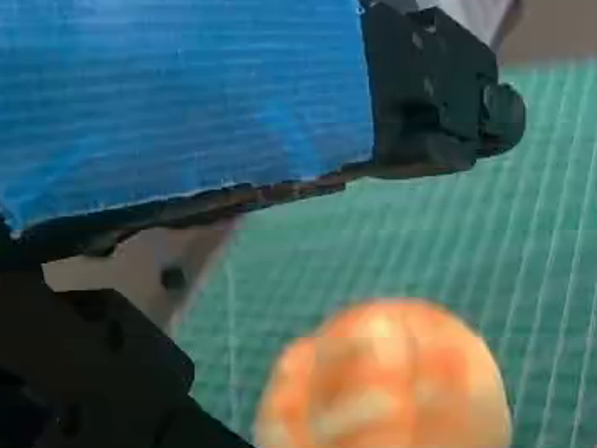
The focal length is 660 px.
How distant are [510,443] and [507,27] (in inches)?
62.96

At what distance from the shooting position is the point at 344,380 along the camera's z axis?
181 mm

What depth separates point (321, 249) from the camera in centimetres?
30.5

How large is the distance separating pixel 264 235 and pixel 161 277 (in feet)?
3.989

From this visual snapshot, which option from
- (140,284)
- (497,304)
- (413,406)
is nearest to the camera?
(413,406)

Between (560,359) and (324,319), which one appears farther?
(324,319)

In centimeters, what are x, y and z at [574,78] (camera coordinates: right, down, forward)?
(13.9, -7.4, 32.6)

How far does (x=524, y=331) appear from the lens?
22.5cm

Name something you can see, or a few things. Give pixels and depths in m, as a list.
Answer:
- round bread roll (384, 421): 0.170 m

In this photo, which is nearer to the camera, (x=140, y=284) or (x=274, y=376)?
(x=274, y=376)

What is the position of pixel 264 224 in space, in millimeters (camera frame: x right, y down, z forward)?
(-17, 1, 339)

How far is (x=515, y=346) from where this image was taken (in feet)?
0.726

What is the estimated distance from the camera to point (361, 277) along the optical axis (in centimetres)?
28.0

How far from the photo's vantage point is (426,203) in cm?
30.0

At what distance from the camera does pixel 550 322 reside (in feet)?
0.731

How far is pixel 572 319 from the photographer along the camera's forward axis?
0.220m

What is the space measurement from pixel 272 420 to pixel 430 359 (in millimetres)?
50

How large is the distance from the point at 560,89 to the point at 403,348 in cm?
20.1
